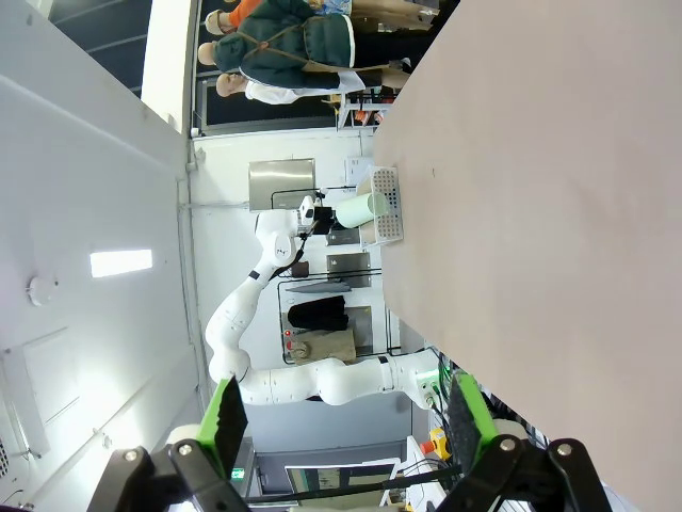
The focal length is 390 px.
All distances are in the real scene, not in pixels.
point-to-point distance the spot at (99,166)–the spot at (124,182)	0.38 metres.
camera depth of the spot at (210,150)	4.08 metres.
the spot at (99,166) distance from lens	2.26 metres.
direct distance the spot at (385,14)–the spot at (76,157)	2.14 metres.
